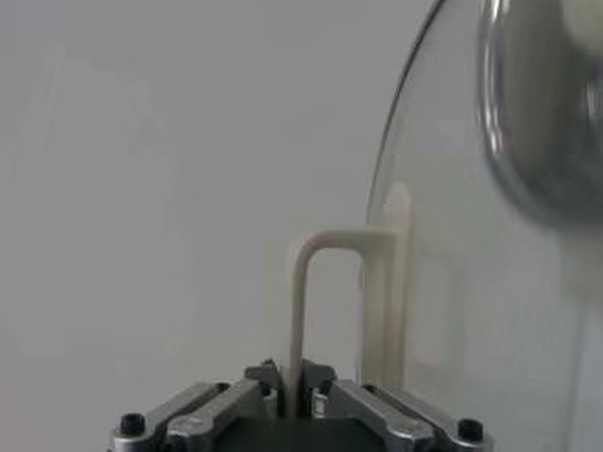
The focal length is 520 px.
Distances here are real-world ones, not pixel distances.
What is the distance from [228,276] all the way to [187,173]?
4.53 inches

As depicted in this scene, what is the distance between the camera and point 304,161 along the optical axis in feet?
1.760

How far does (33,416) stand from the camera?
52.0 cm

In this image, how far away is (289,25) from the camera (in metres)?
0.544

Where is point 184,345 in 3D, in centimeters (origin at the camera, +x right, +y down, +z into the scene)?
(-12.3, 12.5, 52.6)

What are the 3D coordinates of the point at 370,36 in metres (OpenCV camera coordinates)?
(0.069, -0.194, 0.545)

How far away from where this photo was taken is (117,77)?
1.750ft

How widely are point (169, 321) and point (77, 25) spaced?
1.063ft

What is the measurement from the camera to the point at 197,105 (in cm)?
53.7

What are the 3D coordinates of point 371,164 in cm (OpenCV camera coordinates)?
(7.1, -6.3, 54.0)

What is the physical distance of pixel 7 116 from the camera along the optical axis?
524 mm

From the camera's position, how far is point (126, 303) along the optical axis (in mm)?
526

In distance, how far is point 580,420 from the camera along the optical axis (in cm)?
51.8

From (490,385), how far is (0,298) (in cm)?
51.7

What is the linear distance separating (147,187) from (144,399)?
0.732 ft

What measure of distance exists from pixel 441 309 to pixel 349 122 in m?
0.212

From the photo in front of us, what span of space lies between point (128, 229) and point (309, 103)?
23.0 cm

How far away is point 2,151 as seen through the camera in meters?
0.524
